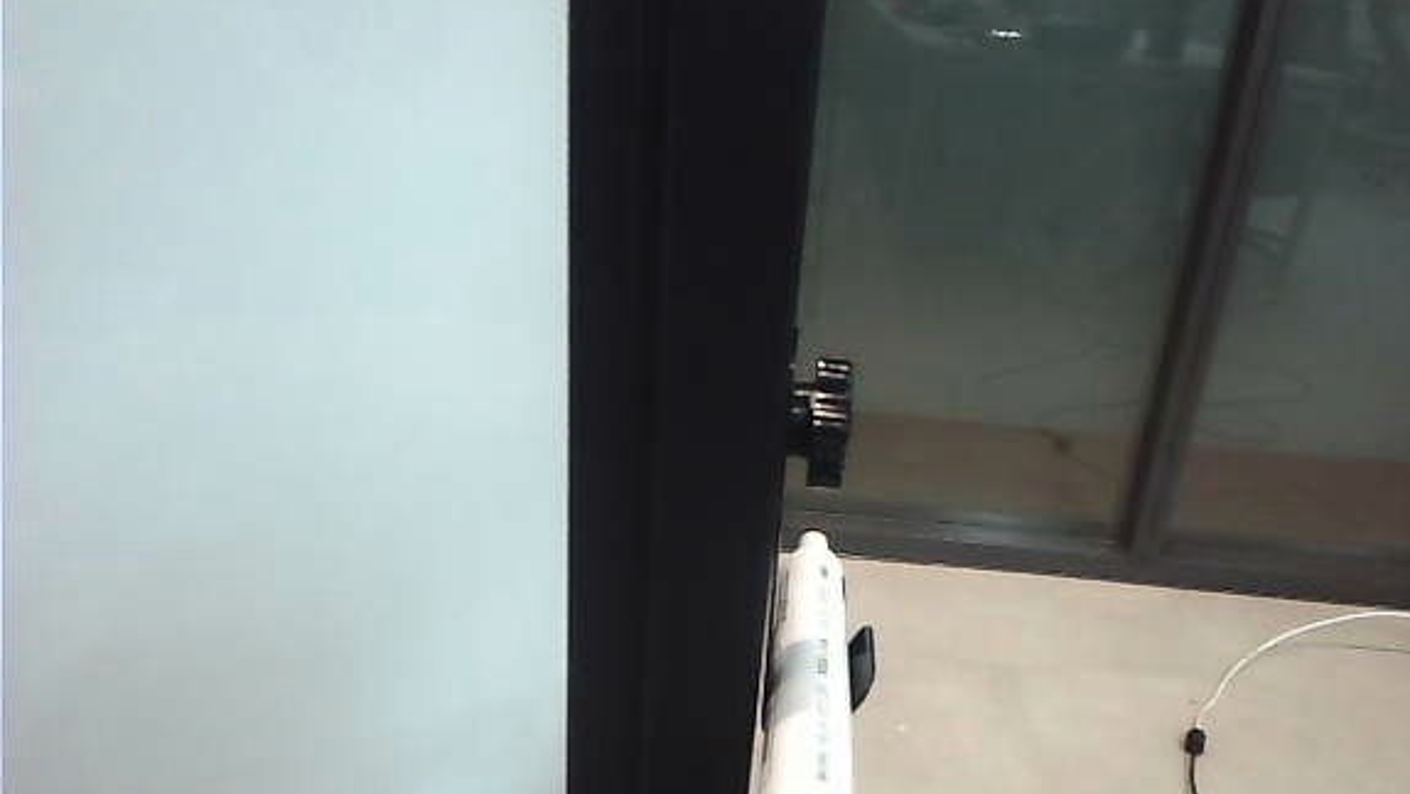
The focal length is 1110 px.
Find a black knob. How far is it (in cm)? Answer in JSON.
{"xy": [821, 404], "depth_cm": 18.1}
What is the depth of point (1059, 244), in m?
1.772
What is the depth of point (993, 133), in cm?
169.5
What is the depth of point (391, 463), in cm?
19.1
